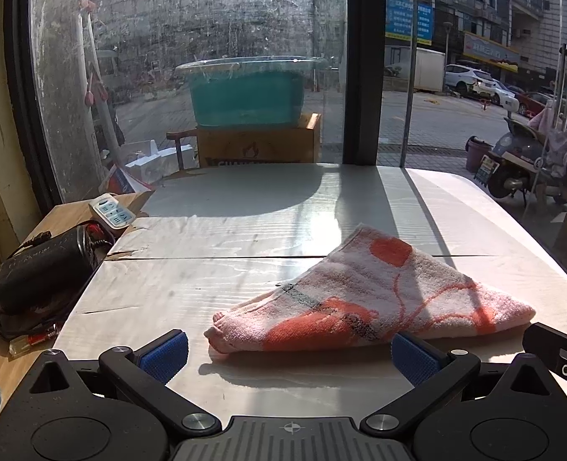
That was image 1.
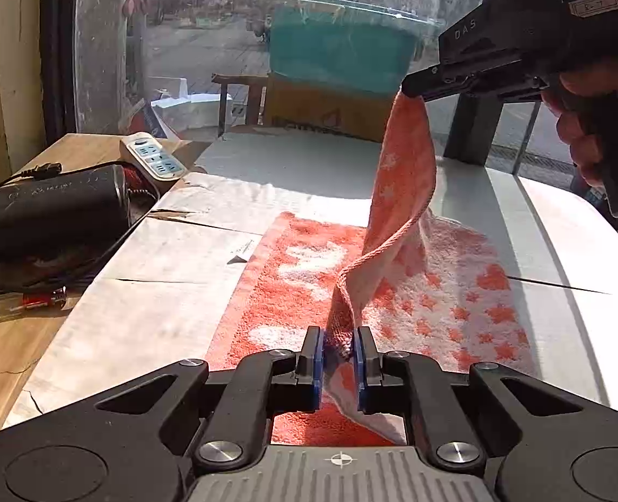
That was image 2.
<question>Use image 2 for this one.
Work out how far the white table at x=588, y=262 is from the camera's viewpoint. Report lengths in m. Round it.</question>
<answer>0.42 metres</answer>
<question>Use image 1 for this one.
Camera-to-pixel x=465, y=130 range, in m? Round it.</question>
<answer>3.83 metres</answer>
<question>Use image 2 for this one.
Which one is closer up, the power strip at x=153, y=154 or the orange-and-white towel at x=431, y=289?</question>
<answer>the orange-and-white towel</answer>
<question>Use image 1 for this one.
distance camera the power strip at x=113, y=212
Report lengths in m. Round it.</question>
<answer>0.50 metres</answer>
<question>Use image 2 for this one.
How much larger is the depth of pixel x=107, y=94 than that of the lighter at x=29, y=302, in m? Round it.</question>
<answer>0.33 metres</answer>
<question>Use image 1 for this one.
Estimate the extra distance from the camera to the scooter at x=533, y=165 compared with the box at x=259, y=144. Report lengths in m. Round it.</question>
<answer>1.14 metres</answer>
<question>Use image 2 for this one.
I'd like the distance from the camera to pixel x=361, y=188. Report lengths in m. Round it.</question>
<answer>0.49 metres</answer>
